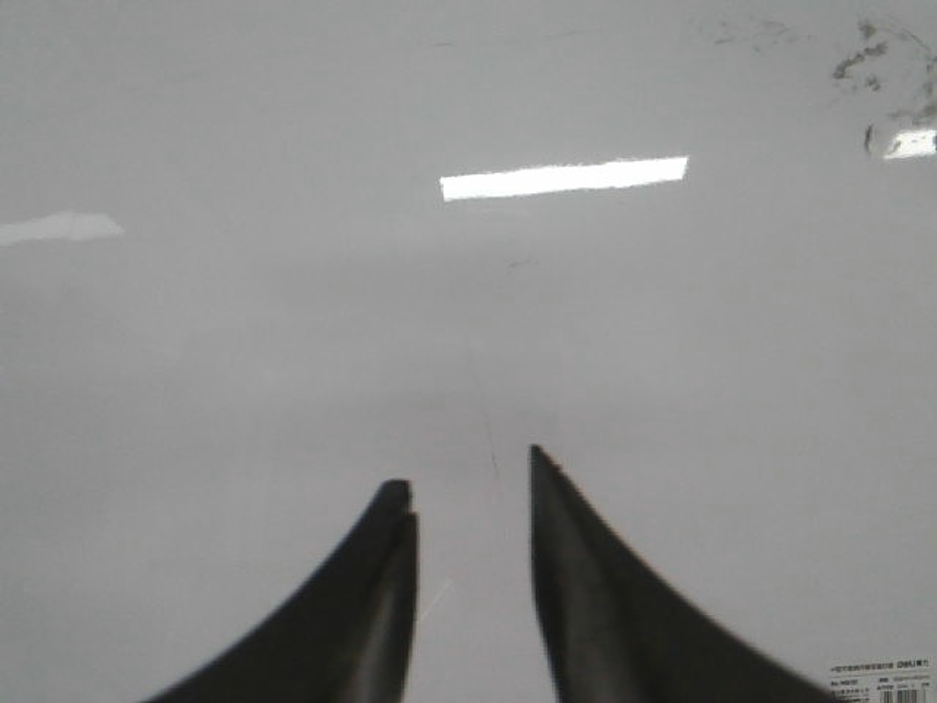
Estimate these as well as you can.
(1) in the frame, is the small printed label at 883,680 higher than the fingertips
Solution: no
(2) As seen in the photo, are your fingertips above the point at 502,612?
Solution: yes
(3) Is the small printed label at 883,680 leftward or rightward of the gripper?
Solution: right
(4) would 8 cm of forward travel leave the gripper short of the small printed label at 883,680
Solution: yes
